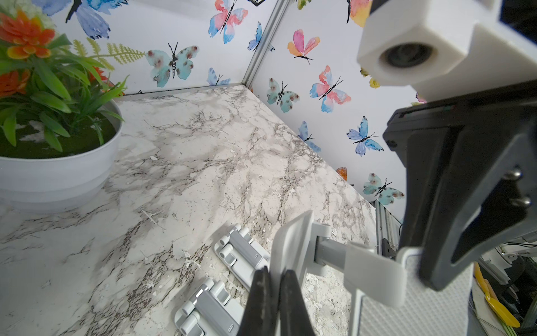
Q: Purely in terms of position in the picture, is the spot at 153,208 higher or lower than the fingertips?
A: higher
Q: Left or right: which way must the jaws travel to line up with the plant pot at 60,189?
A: left
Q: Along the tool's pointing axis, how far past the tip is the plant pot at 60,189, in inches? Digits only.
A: 4.1
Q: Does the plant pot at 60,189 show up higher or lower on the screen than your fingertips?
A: higher
